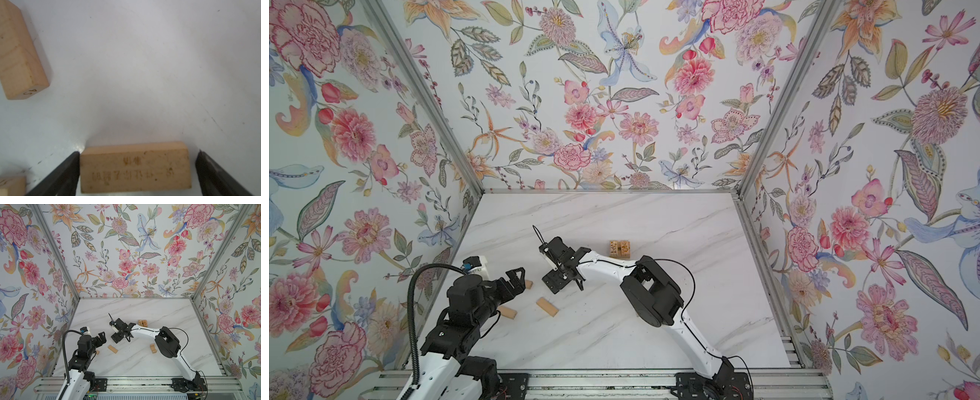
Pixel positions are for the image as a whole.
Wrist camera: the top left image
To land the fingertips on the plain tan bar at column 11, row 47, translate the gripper four inches to the left, three inches up and two inches forward.
